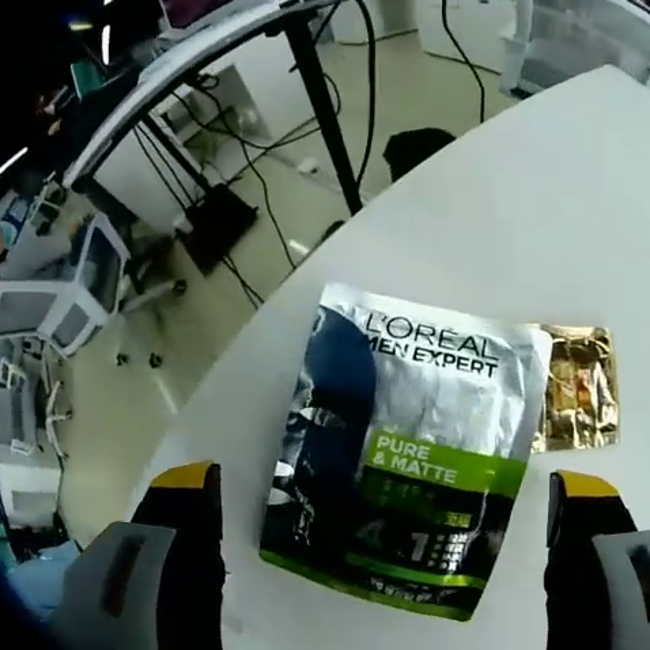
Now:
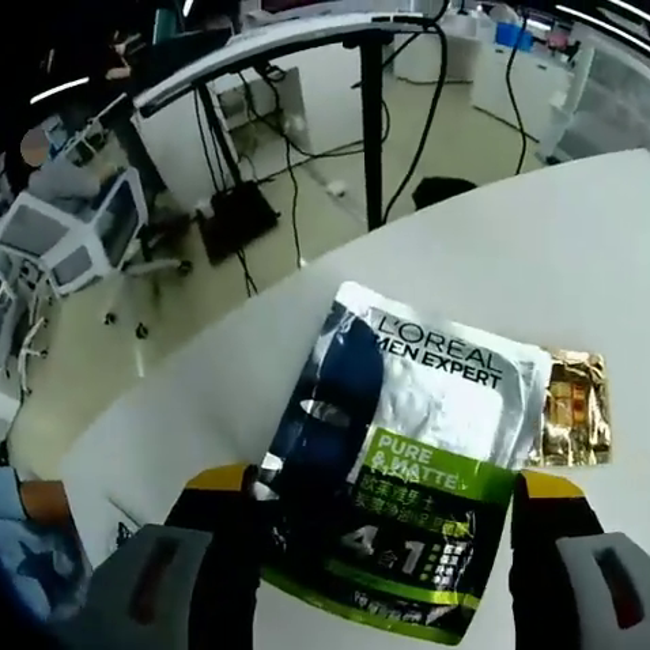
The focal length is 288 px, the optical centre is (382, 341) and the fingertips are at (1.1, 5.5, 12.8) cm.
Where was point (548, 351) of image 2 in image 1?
[547, 330]
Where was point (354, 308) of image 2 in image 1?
[339, 309]
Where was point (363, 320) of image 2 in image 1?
[350, 320]
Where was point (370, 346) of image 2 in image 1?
[360, 347]
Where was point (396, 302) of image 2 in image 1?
[382, 296]
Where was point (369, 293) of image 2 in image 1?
[353, 291]
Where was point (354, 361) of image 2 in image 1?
[345, 364]
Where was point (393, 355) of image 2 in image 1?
[383, 354]
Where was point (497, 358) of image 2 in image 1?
[491, 344]
